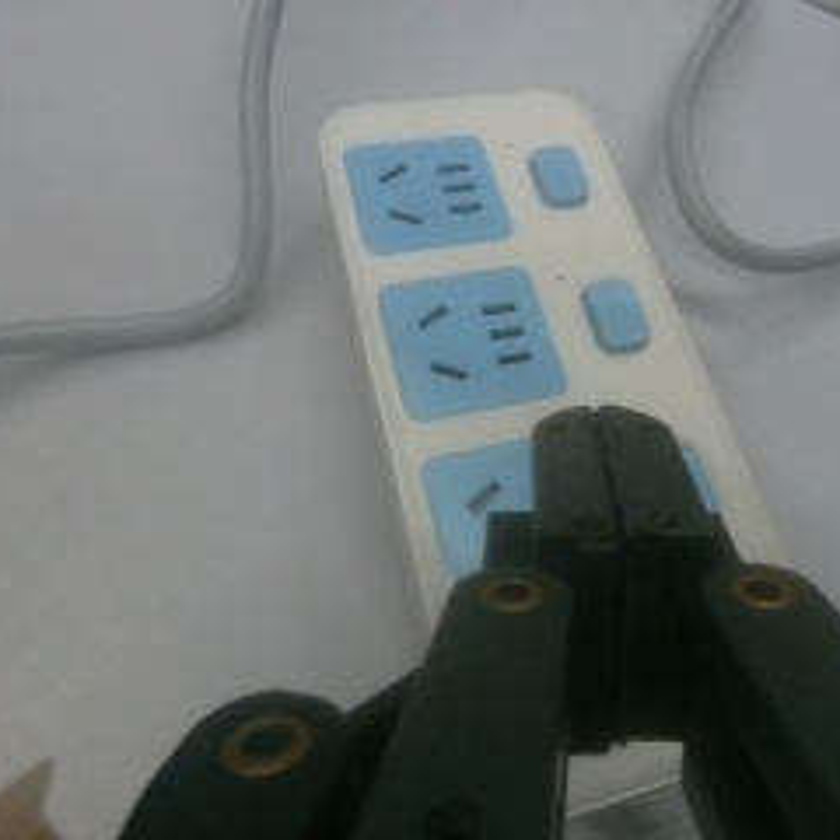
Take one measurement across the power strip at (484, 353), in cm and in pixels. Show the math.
True span ≈ 6.8 cm
Edges: (373, 379), (674, 310)
Span in the image = √((674 - 373)² + (379 - 310)²) = 309 px
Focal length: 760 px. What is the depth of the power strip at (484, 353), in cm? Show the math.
Depth = focal length · true span / span in the image = 760 · 6.8 / 309 = 16.7 cm
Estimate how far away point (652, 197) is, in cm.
22.5
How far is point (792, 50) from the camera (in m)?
0.27
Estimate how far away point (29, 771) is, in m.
0.14
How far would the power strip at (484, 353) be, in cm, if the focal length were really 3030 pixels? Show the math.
Depth = focal length · true span / span in the image = 3030 · 6.8 / 309 = 66.7 cm
